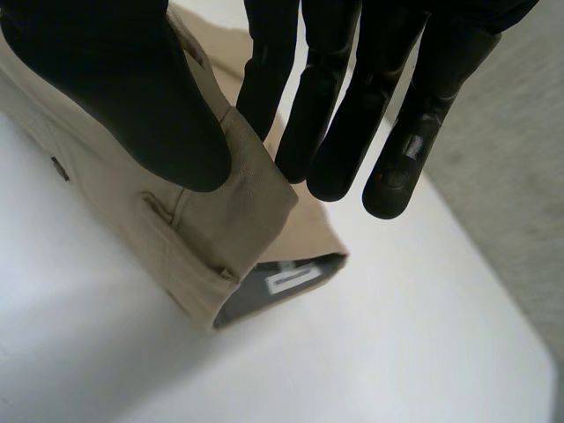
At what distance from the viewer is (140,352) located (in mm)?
234

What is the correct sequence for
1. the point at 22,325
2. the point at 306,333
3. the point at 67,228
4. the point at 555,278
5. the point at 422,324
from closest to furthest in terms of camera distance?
the point at 22,325 → the point at 67,228 → the point at 306,333 → the point at 422,324 → the point at 555,278

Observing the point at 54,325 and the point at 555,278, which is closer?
the point at 54,325

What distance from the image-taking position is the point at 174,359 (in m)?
0.244

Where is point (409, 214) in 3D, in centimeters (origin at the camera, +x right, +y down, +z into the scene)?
(22.9, 1.1, 60.8)

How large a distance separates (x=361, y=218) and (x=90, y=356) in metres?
0.377

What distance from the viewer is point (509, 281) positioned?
0.706 meters

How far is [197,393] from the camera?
0.791 ft

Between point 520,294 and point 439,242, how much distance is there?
0.242 meters

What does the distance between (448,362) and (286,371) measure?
268 mm

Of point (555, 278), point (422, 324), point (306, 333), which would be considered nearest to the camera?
point (306, 333)

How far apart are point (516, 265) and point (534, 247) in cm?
5.0

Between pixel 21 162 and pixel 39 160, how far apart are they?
0.44 inches

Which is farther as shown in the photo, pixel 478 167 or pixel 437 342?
pixel 478 167

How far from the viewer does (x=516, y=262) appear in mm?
691

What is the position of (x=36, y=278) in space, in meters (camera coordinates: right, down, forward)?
(-0.157, 0.045, 0.223)

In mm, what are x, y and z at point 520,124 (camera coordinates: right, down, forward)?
(456, -158, 649)

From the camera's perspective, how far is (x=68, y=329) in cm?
21.8

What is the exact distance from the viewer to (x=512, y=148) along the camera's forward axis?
2.176ft

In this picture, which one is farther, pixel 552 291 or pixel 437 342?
pixel 552 291

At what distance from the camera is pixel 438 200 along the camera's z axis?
741 millimetres

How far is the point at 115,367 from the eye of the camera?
0.221 meters
